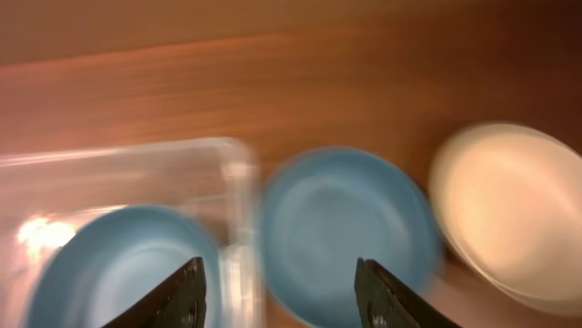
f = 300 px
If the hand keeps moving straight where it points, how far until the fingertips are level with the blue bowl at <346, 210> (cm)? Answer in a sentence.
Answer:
Looking down the gripper's axis, the fingertips are behind the blue bowl at <346, 210> by 24.9 cm.
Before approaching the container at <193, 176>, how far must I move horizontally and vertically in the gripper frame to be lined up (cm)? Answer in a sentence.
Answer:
To center the container at <193, 176> on the tool axis, the gripper moves 12.8 cm left and 10.7 cm down.
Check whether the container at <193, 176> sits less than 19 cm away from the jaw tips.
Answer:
No.
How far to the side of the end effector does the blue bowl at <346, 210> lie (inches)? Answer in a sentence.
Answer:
The lateral move that lines the hand up with the blue bowl at <346, 210> is 2.9 in right.
